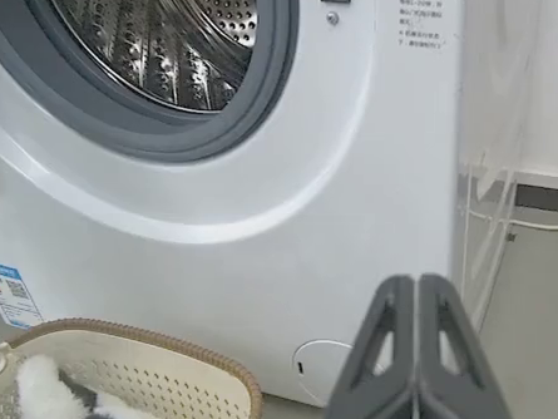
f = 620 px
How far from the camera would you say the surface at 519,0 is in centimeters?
63.0 cm.
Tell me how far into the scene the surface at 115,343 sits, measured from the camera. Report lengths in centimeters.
67.6 cm.
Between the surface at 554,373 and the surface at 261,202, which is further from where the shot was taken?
The surface at 554,373.
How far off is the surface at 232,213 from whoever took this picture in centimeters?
60.7 cm.
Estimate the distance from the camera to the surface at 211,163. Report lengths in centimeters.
59.2 cm.
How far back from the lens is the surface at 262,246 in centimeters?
59.1 cm.
